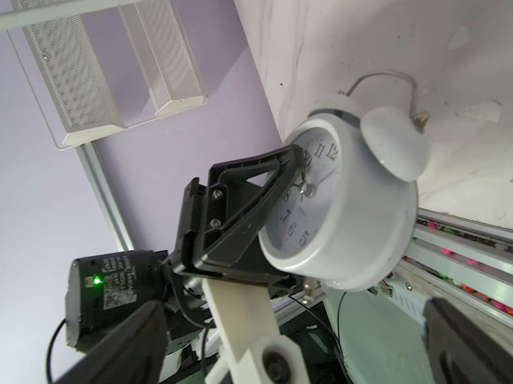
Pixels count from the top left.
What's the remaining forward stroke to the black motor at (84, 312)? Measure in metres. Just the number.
0.054
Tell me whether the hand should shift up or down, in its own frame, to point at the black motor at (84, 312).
down
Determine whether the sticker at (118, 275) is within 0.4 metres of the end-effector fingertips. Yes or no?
Yes
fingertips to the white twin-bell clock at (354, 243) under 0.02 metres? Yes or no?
No
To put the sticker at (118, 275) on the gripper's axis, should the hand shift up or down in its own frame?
down
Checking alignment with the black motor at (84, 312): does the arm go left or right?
left
